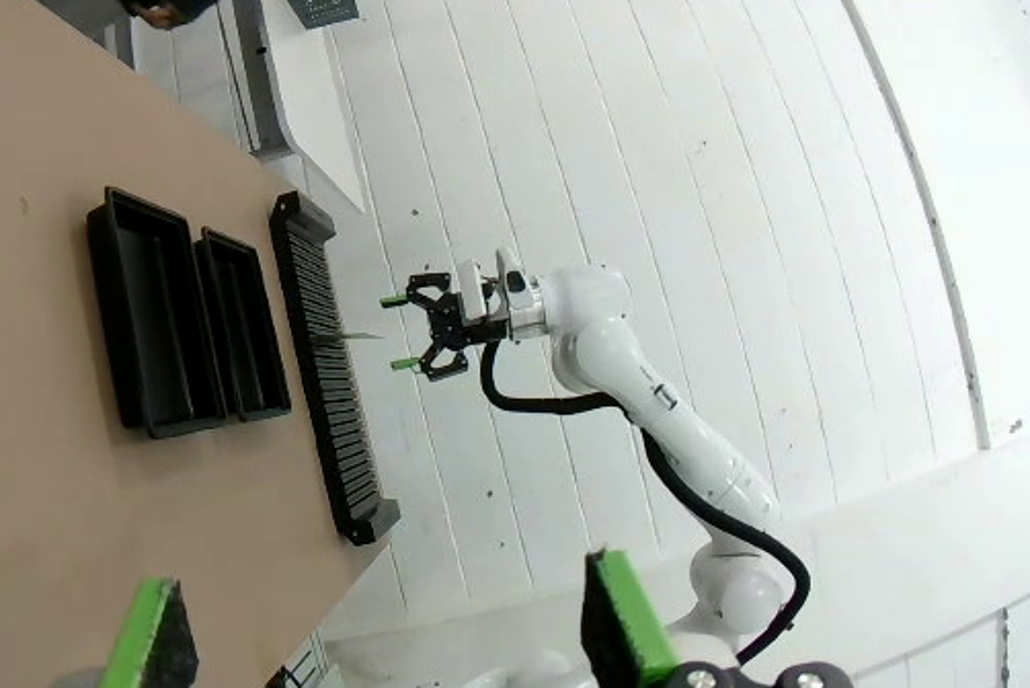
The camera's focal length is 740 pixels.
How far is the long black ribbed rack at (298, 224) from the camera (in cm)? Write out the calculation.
Real size ≈ 47.0 cm
Opposite edges: (291, 193), (372, 541)
Apparent size = √((372 - 291)² + (541 - 193)²) = 357 px
Distance from the camera = focal length · real size / apparent size = 740 · 47.0 / 357 = 97.4 cm
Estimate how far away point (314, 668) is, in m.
1.06
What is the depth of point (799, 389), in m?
1.92
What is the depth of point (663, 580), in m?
1.95
